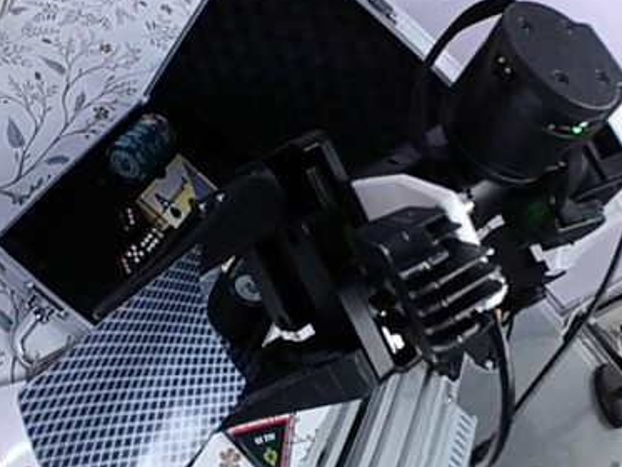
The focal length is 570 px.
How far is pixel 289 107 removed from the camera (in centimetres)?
44.0

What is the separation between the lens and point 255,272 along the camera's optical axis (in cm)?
25.0

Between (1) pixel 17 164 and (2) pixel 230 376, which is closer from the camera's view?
(2) pixel 230 376

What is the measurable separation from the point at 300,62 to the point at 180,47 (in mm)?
101

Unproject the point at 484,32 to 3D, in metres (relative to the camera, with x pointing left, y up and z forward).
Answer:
(-0.218, 0.248, 0.657)

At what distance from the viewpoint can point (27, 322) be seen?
1.103ft

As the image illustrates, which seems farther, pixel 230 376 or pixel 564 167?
pixel 564 167

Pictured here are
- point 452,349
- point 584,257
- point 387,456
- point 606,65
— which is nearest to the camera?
point 452,349

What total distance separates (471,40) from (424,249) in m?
0.613

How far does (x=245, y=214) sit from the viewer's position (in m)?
0.193

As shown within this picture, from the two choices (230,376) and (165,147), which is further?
(165,147)

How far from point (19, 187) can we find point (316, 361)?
30.0cm

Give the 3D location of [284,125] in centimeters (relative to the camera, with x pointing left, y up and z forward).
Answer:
(2.1, 8.7, 45.5)

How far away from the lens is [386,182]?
19.6 cm

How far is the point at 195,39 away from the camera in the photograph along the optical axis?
421mm

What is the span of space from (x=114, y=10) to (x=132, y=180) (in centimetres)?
24.2

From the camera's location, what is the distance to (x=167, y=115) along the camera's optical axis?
473 mm

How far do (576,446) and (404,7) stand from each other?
0.631 m

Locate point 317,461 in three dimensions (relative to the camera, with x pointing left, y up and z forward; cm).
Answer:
(-0.7, -18.5, 43.8)

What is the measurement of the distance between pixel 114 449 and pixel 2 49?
43.0 cm

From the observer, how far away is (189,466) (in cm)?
16.9

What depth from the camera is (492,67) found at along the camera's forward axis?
0.667 feet

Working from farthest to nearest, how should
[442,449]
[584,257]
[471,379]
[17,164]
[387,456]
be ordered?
[584,257] > [471,379] > [442,449] > [387,456] > [17,164]
